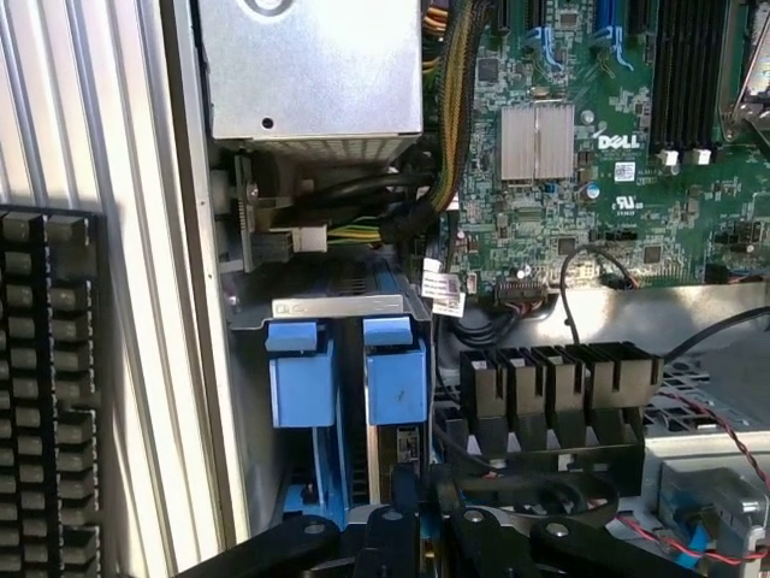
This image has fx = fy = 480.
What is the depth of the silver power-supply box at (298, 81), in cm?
13.7
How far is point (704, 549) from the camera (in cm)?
19.7
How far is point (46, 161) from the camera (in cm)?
29.0
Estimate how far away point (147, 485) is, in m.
0.342
